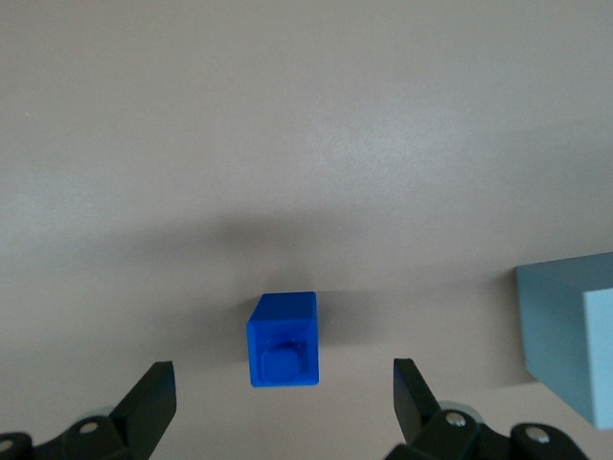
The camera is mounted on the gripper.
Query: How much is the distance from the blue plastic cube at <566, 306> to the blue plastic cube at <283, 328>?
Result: Approx. 18.8 cm.
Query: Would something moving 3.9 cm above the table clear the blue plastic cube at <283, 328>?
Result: No.
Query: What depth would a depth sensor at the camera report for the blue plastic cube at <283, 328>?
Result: Approx. 24.4 cm.
